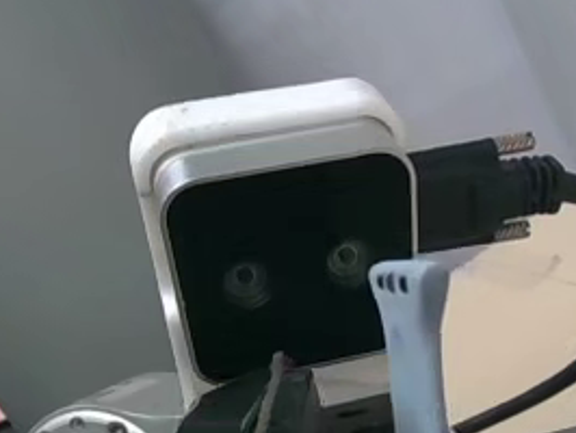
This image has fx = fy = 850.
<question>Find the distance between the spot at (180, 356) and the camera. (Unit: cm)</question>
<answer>Maybe 14.6 cm.</answer>
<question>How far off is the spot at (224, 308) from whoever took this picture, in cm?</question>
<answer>About 14.2 cm from the camera.</answer>
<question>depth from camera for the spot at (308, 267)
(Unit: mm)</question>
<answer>142 mm or so.</answer>
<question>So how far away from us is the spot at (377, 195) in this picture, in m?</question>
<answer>Roughly 0.141 m.</answer>
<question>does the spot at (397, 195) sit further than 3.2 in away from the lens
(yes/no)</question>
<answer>yes</answer>
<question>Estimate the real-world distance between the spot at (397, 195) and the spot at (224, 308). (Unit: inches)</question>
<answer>Straight line: 1.3 in.</answer>
